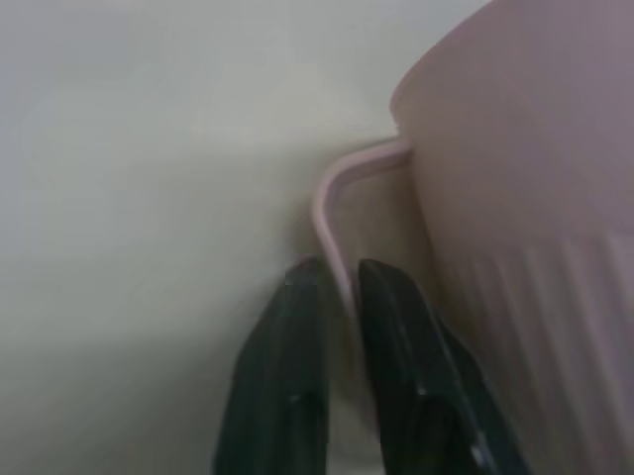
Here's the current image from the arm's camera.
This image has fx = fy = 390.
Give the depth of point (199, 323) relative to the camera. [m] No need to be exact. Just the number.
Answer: 0.10
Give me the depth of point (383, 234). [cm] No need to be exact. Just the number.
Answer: 10
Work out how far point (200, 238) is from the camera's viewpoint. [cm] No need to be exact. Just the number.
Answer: 10
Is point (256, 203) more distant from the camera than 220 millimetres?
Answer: No.
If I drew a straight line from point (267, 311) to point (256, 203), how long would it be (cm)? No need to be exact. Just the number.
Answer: 4
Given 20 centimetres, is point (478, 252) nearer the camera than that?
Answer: Yes.
